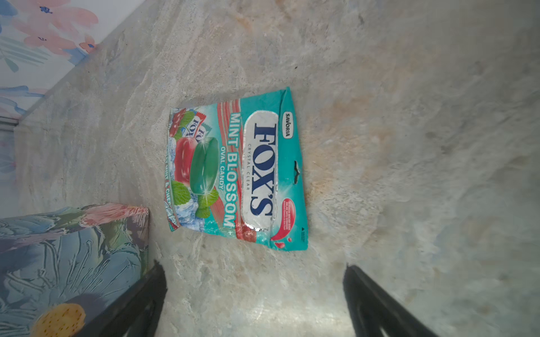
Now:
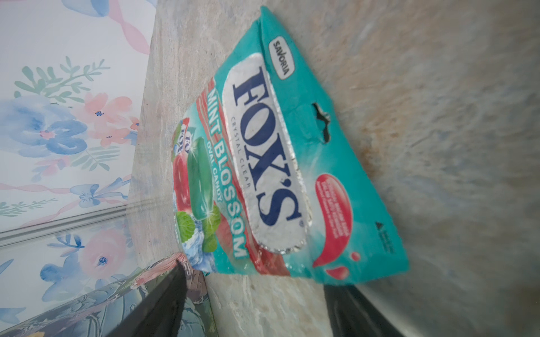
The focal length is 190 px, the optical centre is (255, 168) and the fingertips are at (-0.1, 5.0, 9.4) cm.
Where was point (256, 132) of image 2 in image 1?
[263, 162]
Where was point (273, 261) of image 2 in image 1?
[249, 233]
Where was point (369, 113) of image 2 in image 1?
[315, 177]
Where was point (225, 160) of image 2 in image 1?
[235, 166]
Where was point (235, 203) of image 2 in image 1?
[233, 195]
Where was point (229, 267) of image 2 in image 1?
[216, 231]
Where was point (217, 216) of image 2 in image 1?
[214, 197]
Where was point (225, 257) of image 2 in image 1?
[215, 224]
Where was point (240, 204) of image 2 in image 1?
[237, 196]
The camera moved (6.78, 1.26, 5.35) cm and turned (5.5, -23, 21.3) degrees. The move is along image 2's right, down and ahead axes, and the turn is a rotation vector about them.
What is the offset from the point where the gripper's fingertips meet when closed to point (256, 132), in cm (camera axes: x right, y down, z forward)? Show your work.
Match in image 1: (263, 162)
Lens distortion: small
With the camera's turn undone = (263, 162) rotated by (-5.5, 23, -21.3) degrees = (344, 162)
Shift in x = 344 - 256 = 88 px
Pixels from centre = 344 - 255 = 89 px
Depth = (focal length * move right - pixels from centre * move ahead) / shift = (190 * 6.78 - 89 * 5.35) / 88 = (1288.2 - 476.15) / 88 = 812.05 / 88 = 9.2 cm
Right of the camera = (x - centre x) * depth / focal length = (256 - 255) * 9.2 / 190 = 0.0 cm
Down from the camera = (y - centre y) * depth / focal length = (132 - 168) * 9.2 / 190 = -1.7 cm
From the fingertips = (right, down, depth) - fingertips = (0.0, -1.7, 9.2) - (-0.1, 5.0, 9.4) = (0.1, -6.7, -0.2) cm
Between the fingers? no
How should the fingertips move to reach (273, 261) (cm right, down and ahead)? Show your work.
Match in image 1: (249, 233)
Lens distortion: small
With the camera's turn undone = (249, 233) rotated by (-5.5, 23, -21.3) degrees = (361, 244)
Shift in x = 361 - 273 = 88 px
Pixels from centre = 361 - 255 = 106 px
Depth = (focal length * move right - pixels from centre * move ahead) / shift = (190 * 6.78 - 106 * 5.35) / 88 = (1288.2 - 567.1) / 88 = 721.1 / 88 = 8.2 cm
Right of the camera ~ 0.8 cm
Down from the camera ~ 3.8 cm
From the fingertips = (right, down, depth) - fingertips = (0.8, 3.8, 8.2) - (-0.1, 5.0, 9.4) = (0.9, -1.2, -1.2) cm
Between the fingers? maybe
